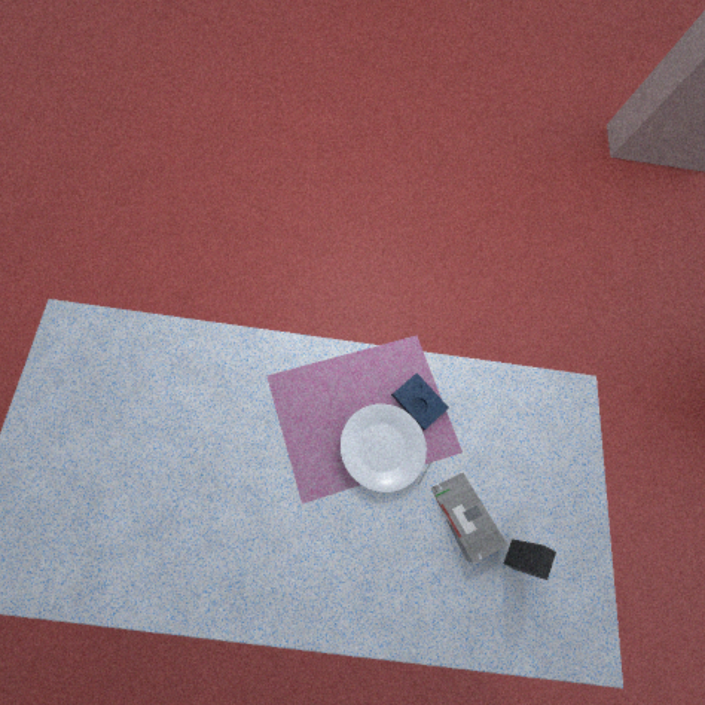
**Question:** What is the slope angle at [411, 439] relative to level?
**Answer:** roughly 24 degrees

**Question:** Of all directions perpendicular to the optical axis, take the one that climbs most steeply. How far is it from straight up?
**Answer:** roughly 69 degrees

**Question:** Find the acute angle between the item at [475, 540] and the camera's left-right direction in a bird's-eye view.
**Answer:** roughly 65 degrees

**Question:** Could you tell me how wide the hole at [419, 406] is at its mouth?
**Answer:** roughly 0.035 meters

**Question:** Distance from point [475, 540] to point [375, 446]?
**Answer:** roughly 0.238 meters

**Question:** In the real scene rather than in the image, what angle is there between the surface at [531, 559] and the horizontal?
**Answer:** roughly 89 degrees

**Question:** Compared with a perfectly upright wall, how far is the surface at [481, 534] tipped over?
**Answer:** roughly 77 degrees

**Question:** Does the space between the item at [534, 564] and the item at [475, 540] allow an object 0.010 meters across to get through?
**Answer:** yes

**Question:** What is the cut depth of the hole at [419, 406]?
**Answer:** roughly 0.008 meters

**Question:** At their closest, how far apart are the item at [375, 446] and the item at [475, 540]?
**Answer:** roughly 0.040 meters

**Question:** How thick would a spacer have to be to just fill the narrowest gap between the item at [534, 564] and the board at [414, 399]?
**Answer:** roughly 0.250 meters

